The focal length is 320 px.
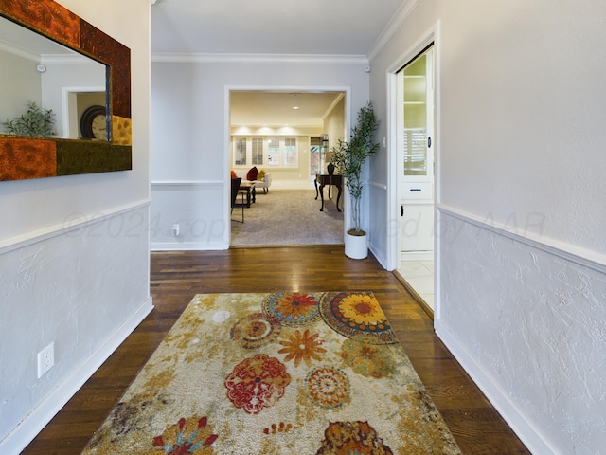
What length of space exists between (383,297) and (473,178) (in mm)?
1333

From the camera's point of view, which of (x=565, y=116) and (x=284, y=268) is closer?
(x=565, y=116)

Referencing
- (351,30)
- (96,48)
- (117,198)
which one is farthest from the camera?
(351,30)

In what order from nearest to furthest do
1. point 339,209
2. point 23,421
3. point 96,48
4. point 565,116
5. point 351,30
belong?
point 565,116
point 23,421
point 96,48
point 351,30
point 339,209

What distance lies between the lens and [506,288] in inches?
56.5

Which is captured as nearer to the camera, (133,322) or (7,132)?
(7,132)

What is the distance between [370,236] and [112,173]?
3.01 m

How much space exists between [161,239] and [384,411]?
351 centimetres

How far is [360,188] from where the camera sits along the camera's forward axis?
3.90 meters

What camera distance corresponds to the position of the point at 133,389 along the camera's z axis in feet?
5.26

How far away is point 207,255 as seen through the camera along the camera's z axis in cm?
393

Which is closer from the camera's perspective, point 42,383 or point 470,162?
point 42,383

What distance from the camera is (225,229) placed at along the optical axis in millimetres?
4176

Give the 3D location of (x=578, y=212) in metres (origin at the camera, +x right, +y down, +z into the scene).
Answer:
(0.90, -0.05, 1.06)

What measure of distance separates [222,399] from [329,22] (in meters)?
3.14

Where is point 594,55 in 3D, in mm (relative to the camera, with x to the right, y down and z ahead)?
(887, -524, 988)

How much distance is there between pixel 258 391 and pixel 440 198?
1581mm

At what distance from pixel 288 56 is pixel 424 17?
199cm

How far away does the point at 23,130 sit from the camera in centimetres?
123

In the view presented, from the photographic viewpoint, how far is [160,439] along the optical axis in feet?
4.29

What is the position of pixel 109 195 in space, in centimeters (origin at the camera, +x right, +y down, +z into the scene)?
(-113, -18, 189)

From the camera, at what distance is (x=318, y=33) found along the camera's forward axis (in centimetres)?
326

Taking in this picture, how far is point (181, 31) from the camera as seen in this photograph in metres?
3.21
